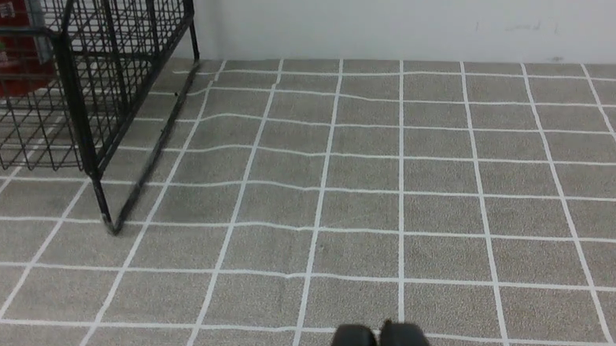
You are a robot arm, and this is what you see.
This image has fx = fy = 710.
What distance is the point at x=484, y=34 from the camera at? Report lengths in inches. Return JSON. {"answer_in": 22.7}
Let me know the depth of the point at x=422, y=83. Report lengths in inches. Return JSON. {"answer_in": 22.0}
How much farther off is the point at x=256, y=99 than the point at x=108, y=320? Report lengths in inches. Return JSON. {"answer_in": 7.4}
